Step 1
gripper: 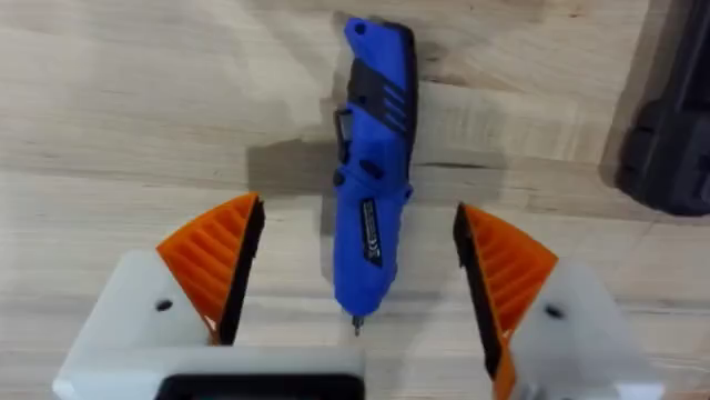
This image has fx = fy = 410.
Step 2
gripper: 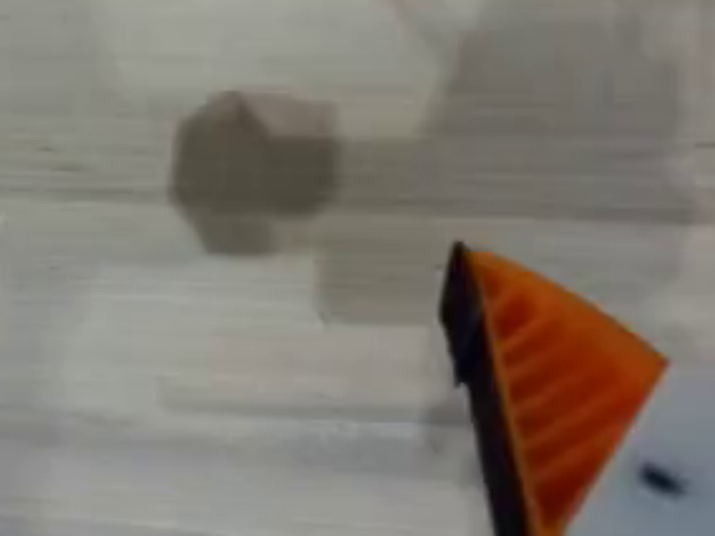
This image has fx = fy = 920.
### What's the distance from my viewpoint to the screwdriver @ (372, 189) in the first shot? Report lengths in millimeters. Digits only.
272

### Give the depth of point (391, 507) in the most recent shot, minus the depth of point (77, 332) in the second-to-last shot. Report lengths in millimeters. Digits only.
102

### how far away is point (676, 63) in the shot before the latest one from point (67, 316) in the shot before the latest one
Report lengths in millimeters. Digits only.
491

